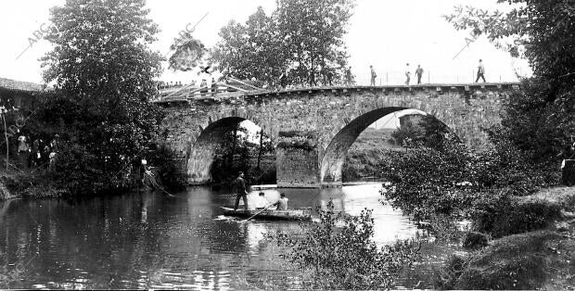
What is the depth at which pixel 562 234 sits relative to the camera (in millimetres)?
9555

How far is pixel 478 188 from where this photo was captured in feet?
51.1

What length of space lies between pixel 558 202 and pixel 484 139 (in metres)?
18.2

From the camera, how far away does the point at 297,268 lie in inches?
460

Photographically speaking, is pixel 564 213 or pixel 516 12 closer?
pixel 564 213

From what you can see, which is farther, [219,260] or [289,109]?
[289,109]

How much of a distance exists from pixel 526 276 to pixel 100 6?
27805 millimetres

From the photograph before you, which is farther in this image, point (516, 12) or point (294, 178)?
point (294, 178)

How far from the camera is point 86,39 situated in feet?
100

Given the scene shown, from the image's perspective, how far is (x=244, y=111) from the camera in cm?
3612

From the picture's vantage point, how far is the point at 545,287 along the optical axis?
27.0 feet

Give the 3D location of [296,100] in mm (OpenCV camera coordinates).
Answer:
(520, -2654, 34312)

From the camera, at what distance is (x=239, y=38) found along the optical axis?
4719 centimetres

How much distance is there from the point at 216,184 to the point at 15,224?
2150 cm

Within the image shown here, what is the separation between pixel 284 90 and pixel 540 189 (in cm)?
2285

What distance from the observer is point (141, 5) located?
32.2m

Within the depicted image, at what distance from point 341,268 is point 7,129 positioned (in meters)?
28.0

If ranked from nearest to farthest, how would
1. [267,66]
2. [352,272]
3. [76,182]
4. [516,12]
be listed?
[352,272]
[516,12]
[76,182]
[267,66]

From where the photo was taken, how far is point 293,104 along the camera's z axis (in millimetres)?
34438

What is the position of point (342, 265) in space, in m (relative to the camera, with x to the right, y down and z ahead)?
(0.86, 1.88, 9.11)

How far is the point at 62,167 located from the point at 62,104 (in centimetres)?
409

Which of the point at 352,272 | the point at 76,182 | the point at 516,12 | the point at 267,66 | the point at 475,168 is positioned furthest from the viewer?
the point at 267,66

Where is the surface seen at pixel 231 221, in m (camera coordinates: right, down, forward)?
(-1.92, 2.61, 19.86)
